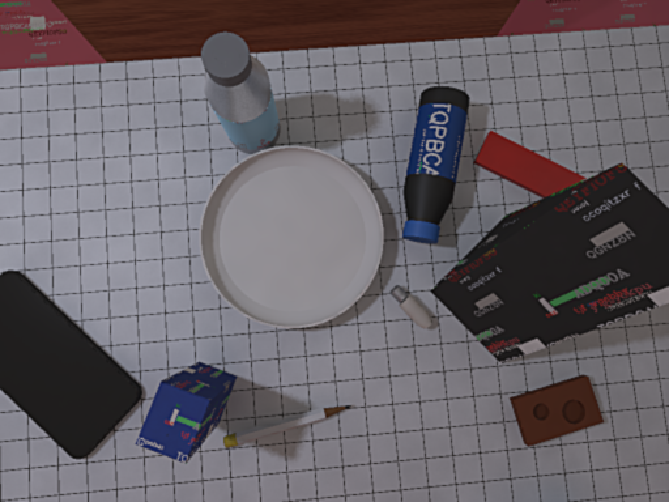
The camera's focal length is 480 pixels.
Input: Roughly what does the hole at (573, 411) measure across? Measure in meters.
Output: 0.020
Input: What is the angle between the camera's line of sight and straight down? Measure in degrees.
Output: 6
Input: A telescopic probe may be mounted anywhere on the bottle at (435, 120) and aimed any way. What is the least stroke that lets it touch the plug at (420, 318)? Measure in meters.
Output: 0.040
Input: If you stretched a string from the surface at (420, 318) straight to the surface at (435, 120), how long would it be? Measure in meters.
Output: 0.164
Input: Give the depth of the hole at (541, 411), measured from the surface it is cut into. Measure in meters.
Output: 0.007
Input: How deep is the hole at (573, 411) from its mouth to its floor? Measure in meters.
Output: 0.007
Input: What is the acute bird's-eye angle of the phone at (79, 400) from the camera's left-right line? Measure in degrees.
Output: 42
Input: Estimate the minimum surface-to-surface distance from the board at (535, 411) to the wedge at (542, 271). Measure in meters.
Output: 0.029
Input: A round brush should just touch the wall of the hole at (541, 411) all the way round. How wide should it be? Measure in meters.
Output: 0.014
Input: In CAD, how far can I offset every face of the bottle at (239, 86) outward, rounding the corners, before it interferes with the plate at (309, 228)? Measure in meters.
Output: 0.005
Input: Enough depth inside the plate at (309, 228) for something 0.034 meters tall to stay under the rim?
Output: No.
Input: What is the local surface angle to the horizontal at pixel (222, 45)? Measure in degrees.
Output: 0
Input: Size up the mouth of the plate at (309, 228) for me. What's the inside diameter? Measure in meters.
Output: 0.151
